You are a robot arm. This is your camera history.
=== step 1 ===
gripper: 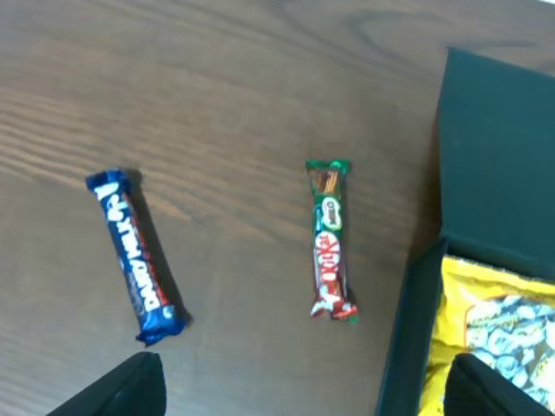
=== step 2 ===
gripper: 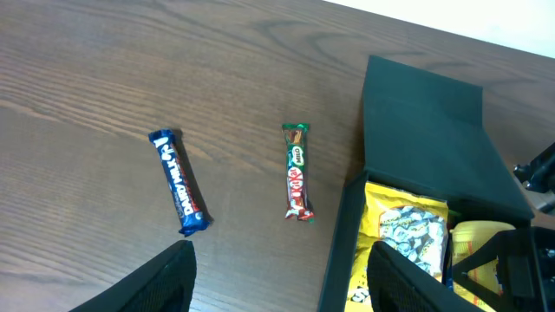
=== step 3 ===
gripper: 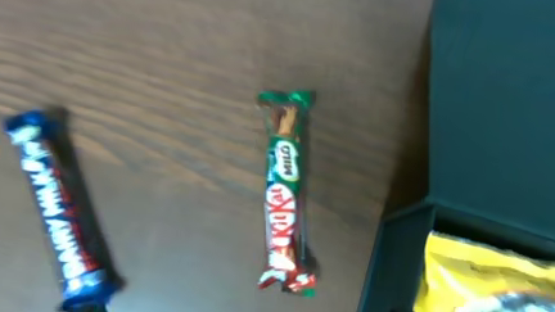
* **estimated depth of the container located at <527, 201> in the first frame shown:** 35.4 centimeters
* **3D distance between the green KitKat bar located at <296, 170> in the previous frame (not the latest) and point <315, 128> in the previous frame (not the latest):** 8.6 centimeters
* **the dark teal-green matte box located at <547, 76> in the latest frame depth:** 30.9 centimeters
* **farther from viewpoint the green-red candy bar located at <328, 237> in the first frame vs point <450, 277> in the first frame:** The green-red candy bar located at <328, 237> in the first frame
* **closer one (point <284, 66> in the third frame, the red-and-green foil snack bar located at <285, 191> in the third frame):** The red-and-green foil snack bar located at <285, 191> in the third frame
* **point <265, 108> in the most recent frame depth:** 29.3 centimeters
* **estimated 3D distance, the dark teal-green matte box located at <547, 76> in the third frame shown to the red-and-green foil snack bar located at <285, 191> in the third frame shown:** 20.2 centimeters
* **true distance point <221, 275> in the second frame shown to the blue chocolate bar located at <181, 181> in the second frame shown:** 12.5 centimeters
